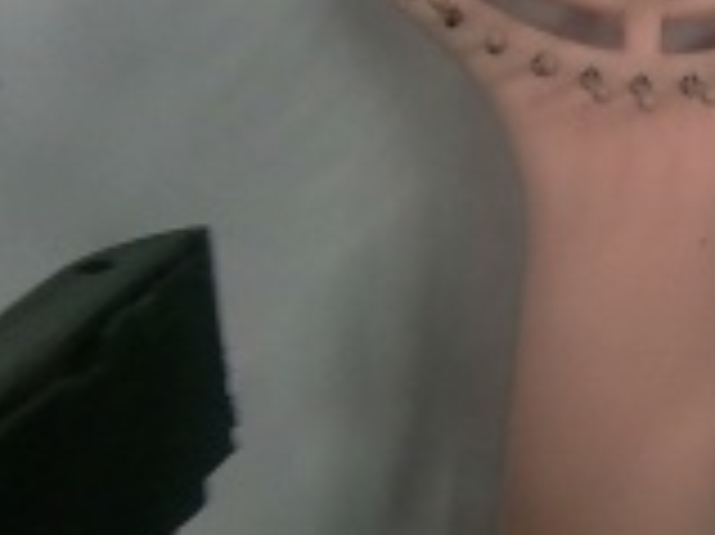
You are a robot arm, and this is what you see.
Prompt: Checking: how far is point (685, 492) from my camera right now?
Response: About 3.4in.

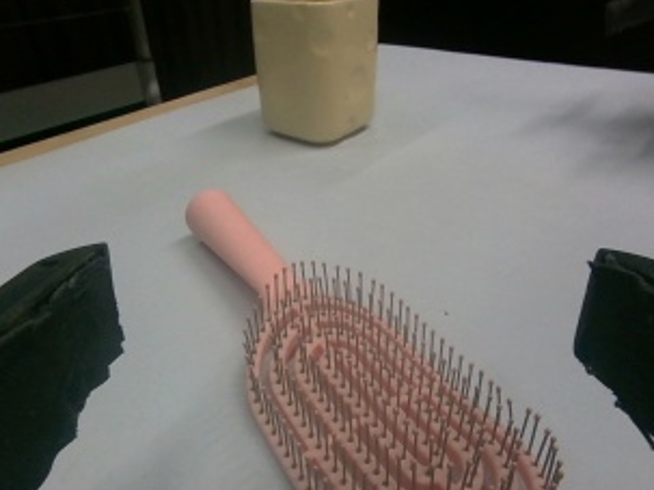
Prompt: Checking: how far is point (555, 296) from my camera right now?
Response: About 9.3in.

